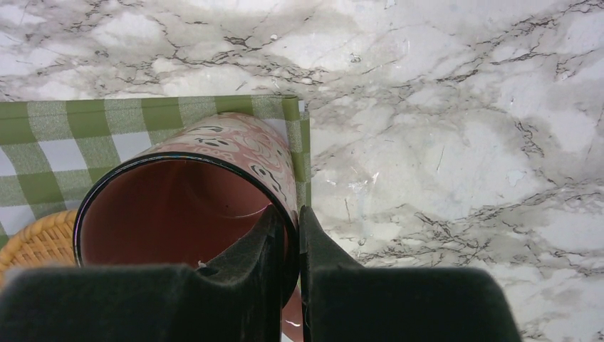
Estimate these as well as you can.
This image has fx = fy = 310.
In this picture, the cloth seen at (68, 139) is left of the gripper or right?
Answer: Should be left.
I need to line up with the woven plate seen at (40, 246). How far sideways?
Answer: Estimate: 188mm left.
how much further does the gripper need to advance to be level with the woven plate
Answer: Around 22mm forward.
How far does the arm still need to advance before the fingertips are even with the cloth seen at (68, 139)?
Answer: Still 74mm.
